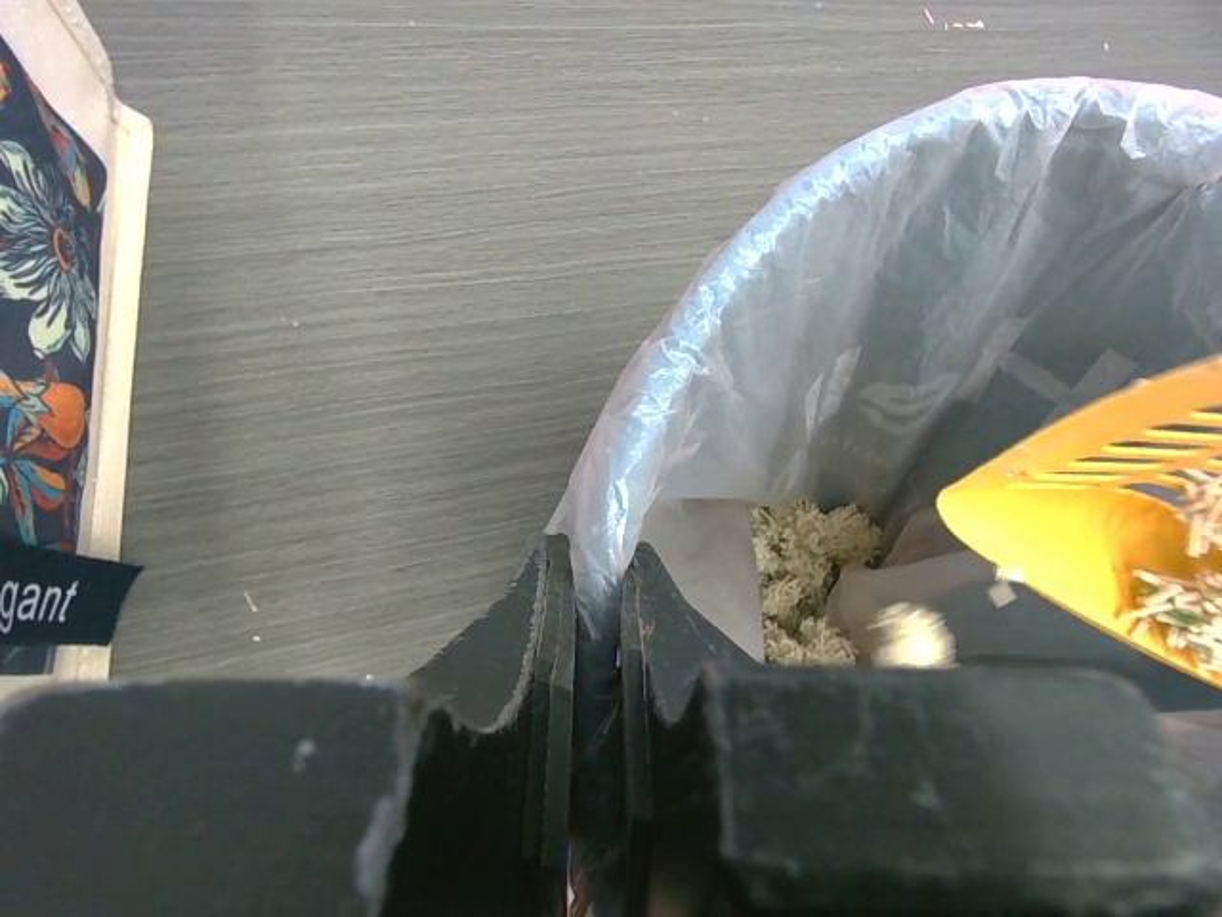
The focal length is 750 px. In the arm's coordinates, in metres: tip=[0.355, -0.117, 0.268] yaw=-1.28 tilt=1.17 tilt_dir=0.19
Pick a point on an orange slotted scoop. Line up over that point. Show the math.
Orange slotted scoop: at (1079, 514)
Going straight down, the gripper lands at: (596, 554)
Gap right in the image ≈ 0.110 m
Gap up in the image ≈ 0.011 m
Image right, in the arm's axes = (cos(yaw), sin(yaw)) = (cos(-1.28), sin(-1.28)) = (0.287, -0.958)
Image up, in the arm's axes = (-sin(yaw), cos(yaw)) = (0.958, 0.287)
Move = gap right × image right + gap up × image up = 0.110 × (0.287, -0.958) + 0.011 × (0.958, 0.287) = (0.042, -0.102) m
Target = tip + move = (0.355, -0.117) + (0.042, -0.102) = (0.397, -0.219) m
Length of the move = √(0.042² + (-0.102)²) = 0.110 m
Lined up already (within 0.02 m)? 0.110 ≥ 0.02, so no
